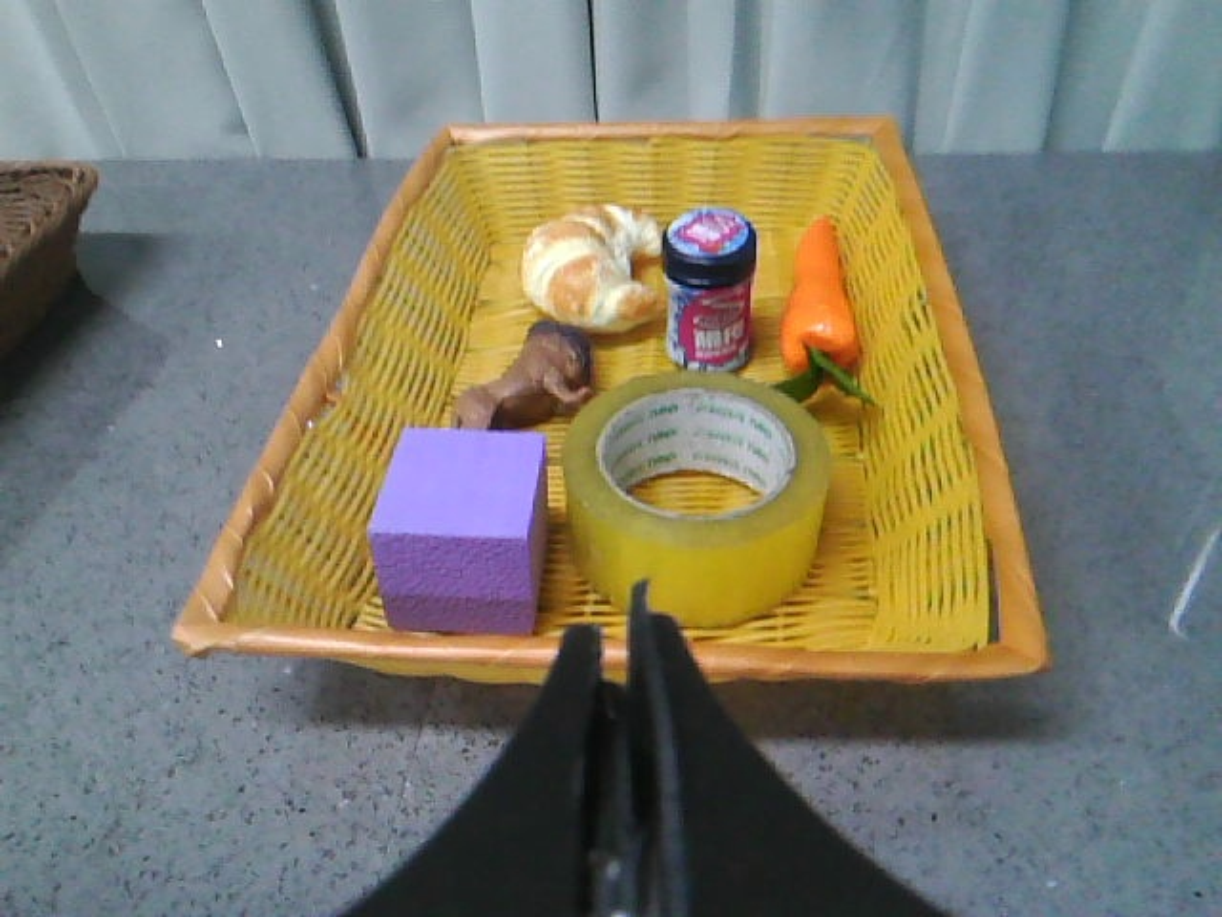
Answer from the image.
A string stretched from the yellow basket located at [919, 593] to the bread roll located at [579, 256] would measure 0.258 meters.
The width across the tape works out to 0.101 meters.
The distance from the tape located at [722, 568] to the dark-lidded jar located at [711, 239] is 0.183 meters.
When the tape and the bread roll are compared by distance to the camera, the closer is the tape.
